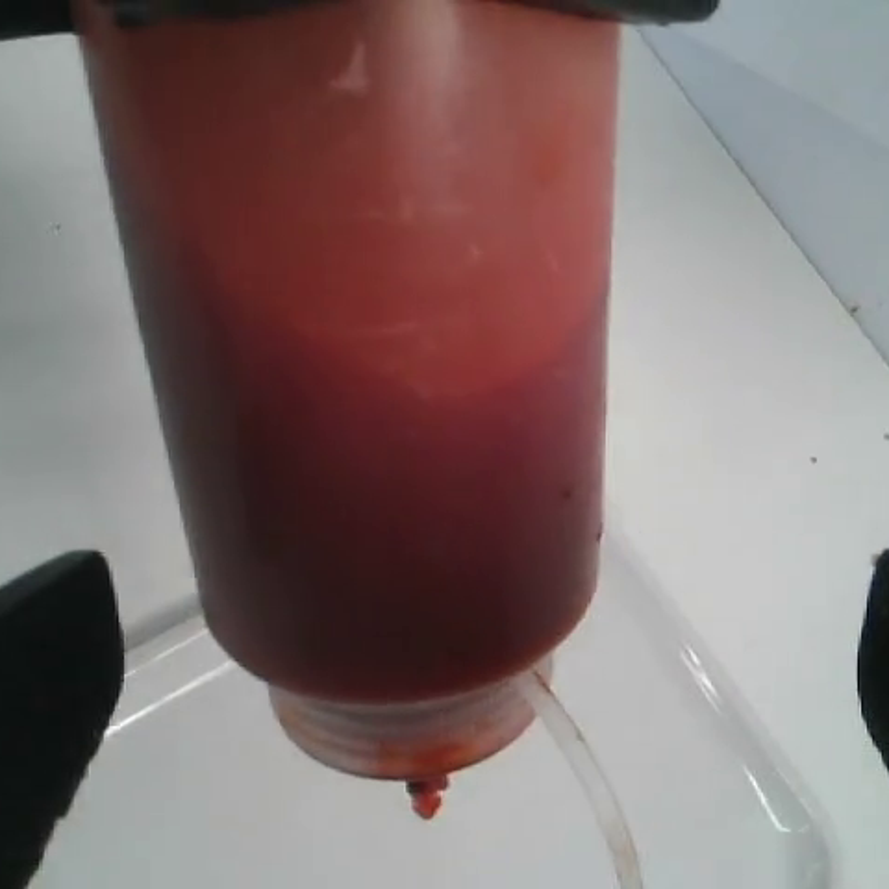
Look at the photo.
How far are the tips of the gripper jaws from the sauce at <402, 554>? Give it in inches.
Approximately 1.2 inches
